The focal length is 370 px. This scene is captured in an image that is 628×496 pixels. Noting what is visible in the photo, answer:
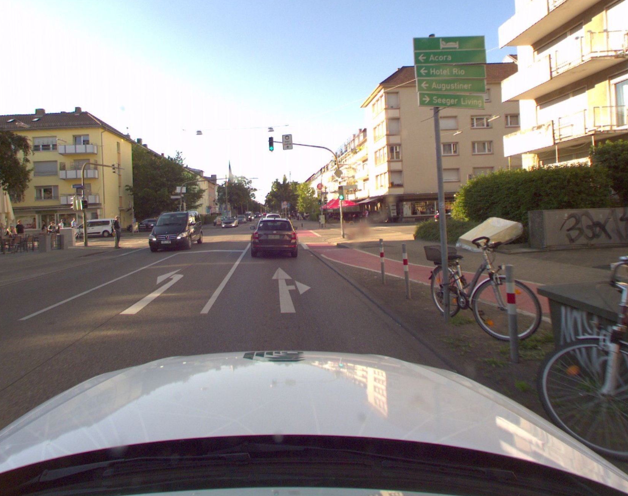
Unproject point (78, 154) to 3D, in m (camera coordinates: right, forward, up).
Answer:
(-26.36, 37.34, 10.20)

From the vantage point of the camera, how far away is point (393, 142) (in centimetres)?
3937

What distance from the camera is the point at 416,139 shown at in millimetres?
39666

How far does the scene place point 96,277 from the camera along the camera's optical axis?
31.1 feet

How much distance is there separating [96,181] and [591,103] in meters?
41.9

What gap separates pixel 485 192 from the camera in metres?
16.6

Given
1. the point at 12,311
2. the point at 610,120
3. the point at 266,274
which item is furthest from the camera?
the point at 610,120

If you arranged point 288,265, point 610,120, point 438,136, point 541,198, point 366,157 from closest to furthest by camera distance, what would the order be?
point 288,265
point 541,198
point 610,120
point 438,136
point 366,157

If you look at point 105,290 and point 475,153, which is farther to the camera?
point 475,153

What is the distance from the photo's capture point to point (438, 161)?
40151 mm

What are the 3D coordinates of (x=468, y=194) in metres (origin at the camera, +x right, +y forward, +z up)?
(7.02, 17.92, 2.52)

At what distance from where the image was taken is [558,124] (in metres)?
18.5

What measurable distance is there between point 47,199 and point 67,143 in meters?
6.70

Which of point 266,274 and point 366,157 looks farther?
point 366,157

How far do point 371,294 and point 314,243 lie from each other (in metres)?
12.8

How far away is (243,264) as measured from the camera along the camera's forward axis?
37.2 ft

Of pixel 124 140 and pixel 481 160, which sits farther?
pixel 124 140

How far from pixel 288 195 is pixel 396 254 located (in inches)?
1854

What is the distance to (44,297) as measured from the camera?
7079mm

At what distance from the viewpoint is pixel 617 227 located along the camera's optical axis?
11870 millimetres

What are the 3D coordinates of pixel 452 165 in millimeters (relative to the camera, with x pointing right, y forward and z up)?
(14367, 40369, 8758)

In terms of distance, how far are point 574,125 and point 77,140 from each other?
4674cm

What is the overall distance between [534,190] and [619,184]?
2467mm
